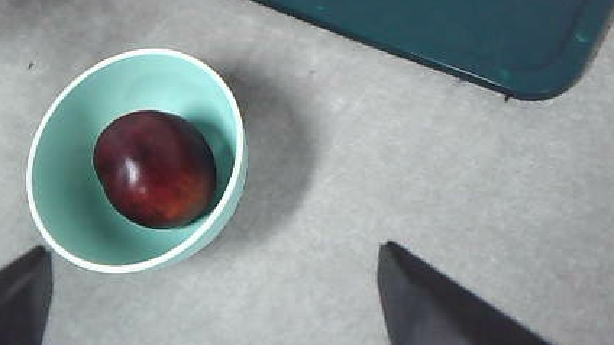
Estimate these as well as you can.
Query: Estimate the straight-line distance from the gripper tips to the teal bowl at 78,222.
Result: 23.6 cm.
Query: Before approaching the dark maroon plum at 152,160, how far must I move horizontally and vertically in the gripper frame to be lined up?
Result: 3.1 cm to the left / 6.9 cm down.
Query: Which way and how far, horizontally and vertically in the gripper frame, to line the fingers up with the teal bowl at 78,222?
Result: 7.2 cm to the left / 10.9 cm down.
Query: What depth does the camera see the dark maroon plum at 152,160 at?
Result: 32.3 cm.
